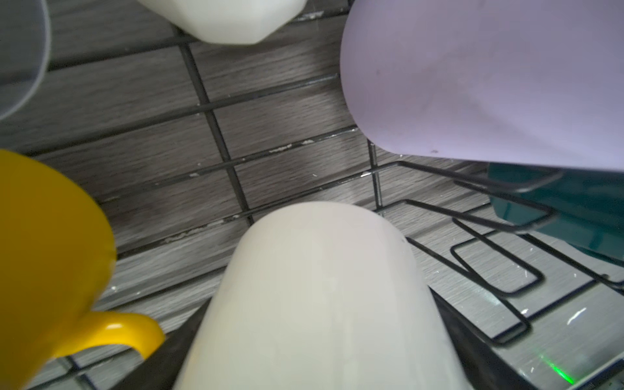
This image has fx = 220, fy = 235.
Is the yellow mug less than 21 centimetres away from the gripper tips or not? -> yes
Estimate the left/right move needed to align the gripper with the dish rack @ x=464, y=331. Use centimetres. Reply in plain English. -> 4.9 centimetres to the right.
